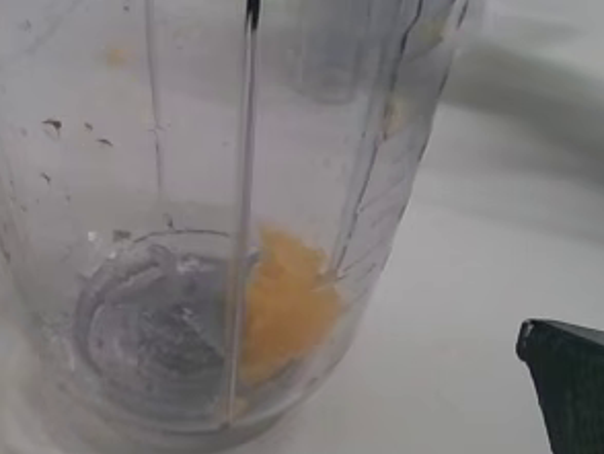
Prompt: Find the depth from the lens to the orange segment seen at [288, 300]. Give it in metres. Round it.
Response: 0.19m.

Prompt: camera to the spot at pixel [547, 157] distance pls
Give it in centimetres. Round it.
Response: 37cm.

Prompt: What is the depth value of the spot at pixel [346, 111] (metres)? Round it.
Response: 0.15m.

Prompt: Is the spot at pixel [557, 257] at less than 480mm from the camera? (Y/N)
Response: Y.

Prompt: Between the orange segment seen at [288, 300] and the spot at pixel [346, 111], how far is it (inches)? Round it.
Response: 2in.

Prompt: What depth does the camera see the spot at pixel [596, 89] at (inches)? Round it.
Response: 16in.

